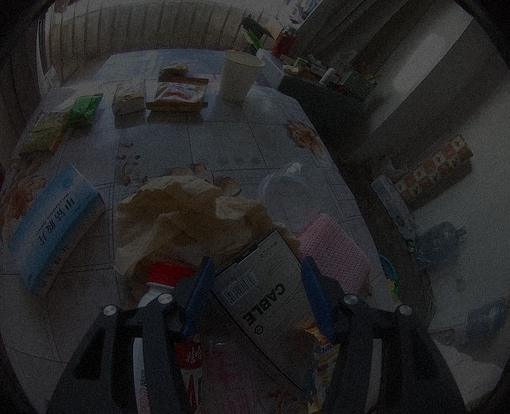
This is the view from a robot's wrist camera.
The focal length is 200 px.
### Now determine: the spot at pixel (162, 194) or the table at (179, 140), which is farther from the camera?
The table at (179, 140).

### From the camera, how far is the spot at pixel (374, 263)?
0.258 m.

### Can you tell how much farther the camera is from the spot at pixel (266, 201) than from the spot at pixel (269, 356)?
0.114 m.

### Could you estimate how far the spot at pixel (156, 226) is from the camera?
0.131 m.

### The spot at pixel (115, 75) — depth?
0.326 m.

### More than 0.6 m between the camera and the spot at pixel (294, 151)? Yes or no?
No.

